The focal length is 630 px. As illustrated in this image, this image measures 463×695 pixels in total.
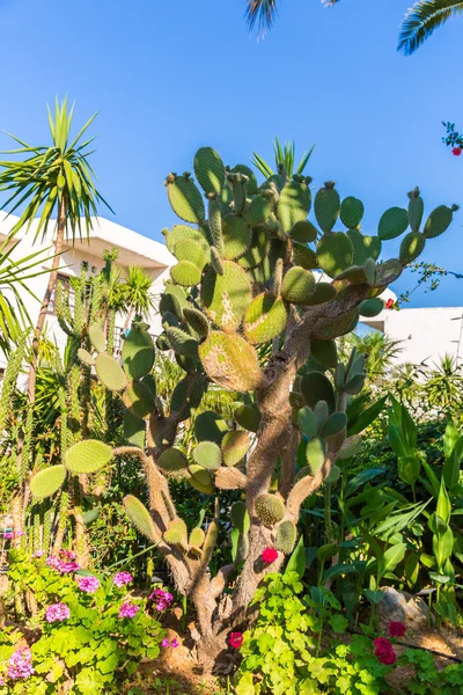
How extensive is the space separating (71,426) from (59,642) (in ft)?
4.91

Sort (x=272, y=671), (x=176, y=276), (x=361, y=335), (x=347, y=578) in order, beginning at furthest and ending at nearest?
1. (x=361, y=335)
2. (x=347, y=578)
3. (x=176, y=276)
4. (x=272, y=671)

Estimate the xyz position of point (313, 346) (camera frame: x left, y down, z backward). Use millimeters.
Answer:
(-446, -3, -3438)

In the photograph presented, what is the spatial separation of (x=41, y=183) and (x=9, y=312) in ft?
4.92

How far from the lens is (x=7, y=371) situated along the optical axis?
3.70 meters

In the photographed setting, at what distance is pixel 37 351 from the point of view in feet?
15.3

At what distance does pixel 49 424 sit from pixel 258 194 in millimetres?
2098

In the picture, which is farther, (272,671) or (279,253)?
(279,253)

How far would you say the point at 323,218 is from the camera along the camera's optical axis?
3270 millimetres

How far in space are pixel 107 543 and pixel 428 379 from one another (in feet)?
24.2

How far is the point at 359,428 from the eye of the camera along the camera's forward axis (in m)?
3.65

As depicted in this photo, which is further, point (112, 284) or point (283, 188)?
point (112, 284)

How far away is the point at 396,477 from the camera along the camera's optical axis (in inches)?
172

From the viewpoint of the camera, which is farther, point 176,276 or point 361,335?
point 361,335

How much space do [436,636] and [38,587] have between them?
7.04ft

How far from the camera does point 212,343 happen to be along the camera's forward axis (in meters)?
2.79

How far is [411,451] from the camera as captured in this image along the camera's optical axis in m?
3.91

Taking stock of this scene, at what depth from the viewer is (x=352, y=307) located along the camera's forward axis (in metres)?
3.05

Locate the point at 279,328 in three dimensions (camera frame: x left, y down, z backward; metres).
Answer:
(-0.22, -0.09, -2.90)

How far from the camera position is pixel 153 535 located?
10.5ft

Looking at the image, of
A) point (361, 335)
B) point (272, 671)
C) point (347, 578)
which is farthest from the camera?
point (361, 335)

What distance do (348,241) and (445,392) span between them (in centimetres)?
635

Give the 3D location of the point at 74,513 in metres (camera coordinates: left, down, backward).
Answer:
(0.95, 1.01, -3.82)
